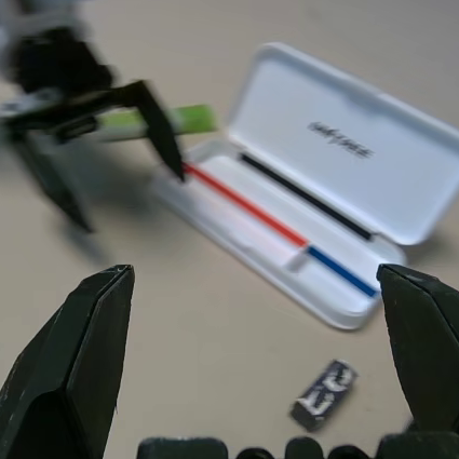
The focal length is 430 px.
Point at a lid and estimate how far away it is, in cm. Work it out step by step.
Pixel: (383, 163)
Edge pixels: (242, 92), (452, 200)
Size in pixels = √((452 − 242)² + (200 − 92)²) = 236 px
Physical size ≈ 18.7 cm
Distance from the camera = focal length × physical size ÷ size in pixels = 430 × 18.7 ÷ 236 = 34.1 cm
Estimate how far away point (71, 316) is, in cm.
9.1
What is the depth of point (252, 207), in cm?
34.1
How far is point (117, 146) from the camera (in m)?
0.371
